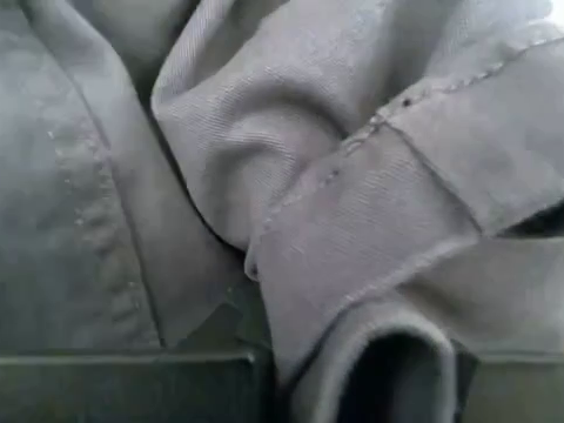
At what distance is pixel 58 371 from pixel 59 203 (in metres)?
0.098

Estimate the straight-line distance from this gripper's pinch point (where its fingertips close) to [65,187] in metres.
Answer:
0.078

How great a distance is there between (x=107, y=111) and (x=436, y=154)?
0.105 metres

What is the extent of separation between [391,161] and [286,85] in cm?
4.3

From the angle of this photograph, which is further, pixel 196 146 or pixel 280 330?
pixel 196 146

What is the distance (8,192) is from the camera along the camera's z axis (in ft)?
0.369

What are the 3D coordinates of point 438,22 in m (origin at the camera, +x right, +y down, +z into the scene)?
(0.045, -0.054, 0.110)

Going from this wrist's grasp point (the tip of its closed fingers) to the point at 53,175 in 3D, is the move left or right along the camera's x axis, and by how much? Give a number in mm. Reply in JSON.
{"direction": "left", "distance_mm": 77}

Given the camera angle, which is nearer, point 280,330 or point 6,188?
point 280,330

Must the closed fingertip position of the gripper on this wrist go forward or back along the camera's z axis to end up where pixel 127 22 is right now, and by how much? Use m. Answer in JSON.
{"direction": "forward", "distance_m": 0.029}

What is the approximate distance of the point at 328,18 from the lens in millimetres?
108

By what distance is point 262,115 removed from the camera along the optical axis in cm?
10.9

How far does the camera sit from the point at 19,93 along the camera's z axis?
11.8 centimetres

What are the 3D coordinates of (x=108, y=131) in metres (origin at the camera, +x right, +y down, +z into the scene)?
(-0.058, -0.027, 0.124)

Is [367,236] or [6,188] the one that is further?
[6,188]

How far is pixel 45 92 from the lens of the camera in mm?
121

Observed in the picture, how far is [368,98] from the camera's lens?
0.363ft

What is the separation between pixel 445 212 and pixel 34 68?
5.20 inches

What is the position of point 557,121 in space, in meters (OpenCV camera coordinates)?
(0.051, -0.017, 0.072)

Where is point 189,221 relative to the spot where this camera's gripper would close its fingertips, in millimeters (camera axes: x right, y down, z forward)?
(-37, -15, 22)

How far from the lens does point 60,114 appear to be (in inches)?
4.73

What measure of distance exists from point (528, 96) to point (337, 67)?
0.160 ft

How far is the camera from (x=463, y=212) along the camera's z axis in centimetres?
7.1

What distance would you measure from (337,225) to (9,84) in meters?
0.116

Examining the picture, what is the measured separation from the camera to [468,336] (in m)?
0.119
